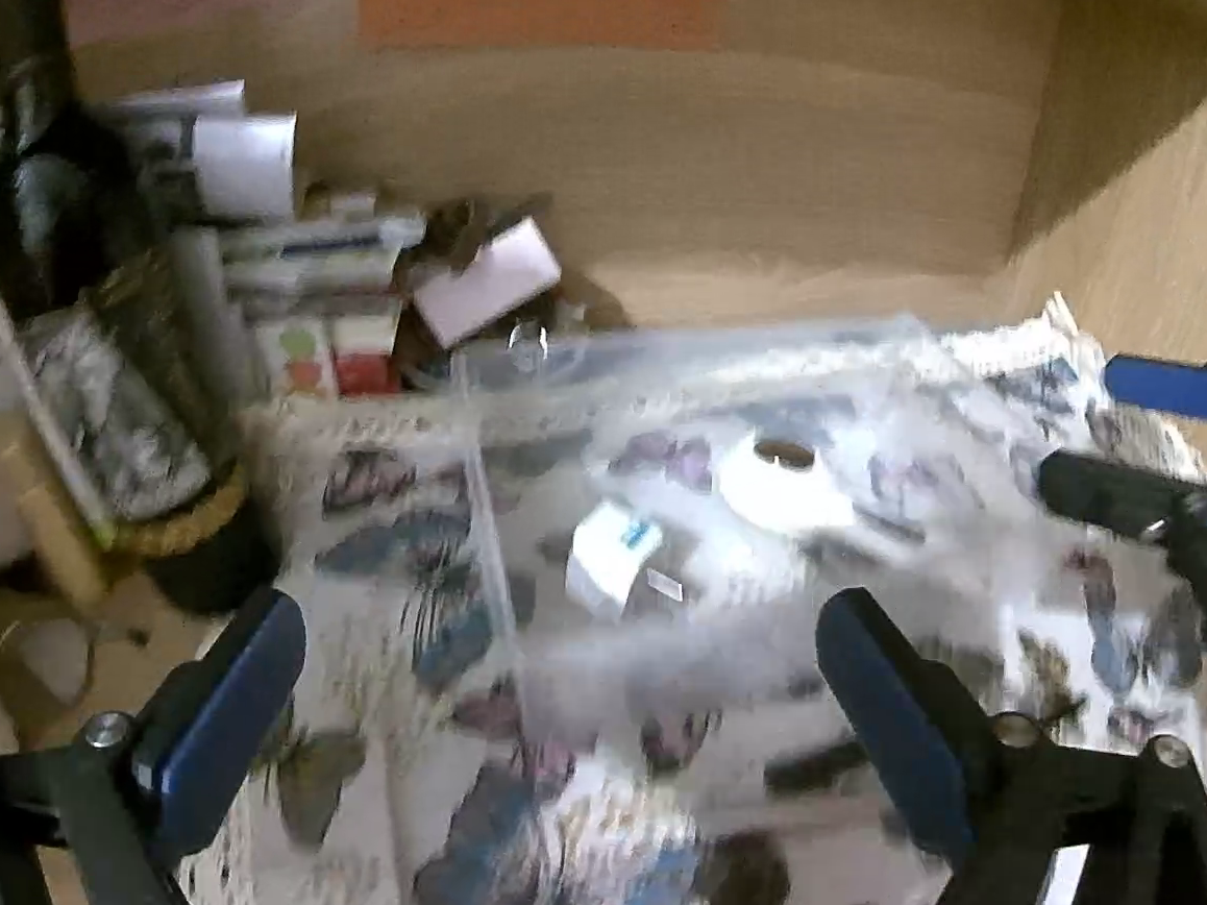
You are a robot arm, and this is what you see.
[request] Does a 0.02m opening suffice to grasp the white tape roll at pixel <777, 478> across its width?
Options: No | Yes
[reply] No
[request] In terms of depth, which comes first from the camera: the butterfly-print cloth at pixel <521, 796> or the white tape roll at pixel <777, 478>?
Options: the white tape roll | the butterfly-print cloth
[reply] the butterfly-print cloth
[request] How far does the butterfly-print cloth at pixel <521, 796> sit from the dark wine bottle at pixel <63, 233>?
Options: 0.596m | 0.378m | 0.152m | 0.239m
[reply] 0.239m
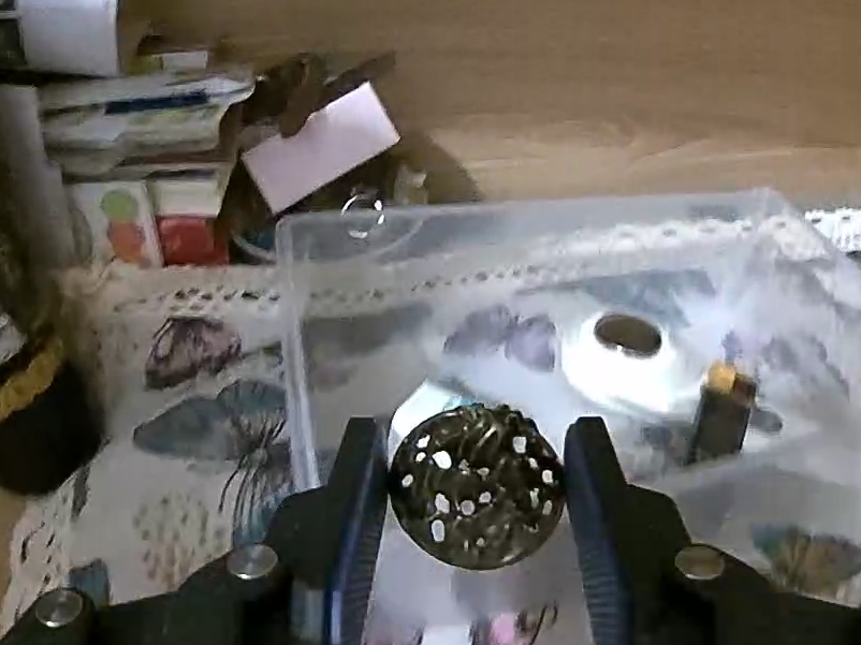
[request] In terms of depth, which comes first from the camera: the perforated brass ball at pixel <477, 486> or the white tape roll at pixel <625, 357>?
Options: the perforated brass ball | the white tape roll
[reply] the perforated brass ball
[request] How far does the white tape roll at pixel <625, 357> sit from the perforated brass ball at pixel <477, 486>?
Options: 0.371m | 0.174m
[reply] 0.174m
